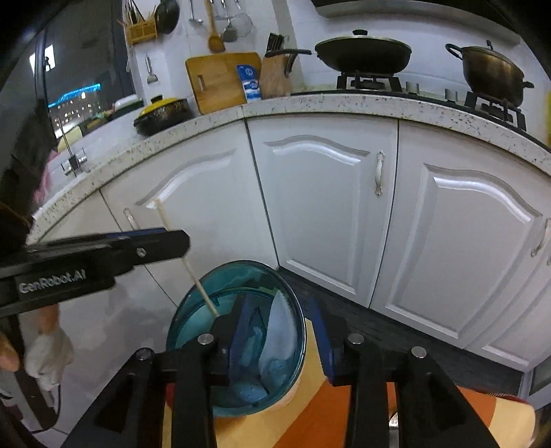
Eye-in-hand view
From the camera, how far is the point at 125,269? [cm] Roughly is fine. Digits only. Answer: 9
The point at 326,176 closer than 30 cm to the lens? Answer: No.
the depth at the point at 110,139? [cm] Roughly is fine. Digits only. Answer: 65
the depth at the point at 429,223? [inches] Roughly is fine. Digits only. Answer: 16
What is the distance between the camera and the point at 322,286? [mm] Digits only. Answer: 854
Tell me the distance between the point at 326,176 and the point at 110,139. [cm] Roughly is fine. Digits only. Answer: 94
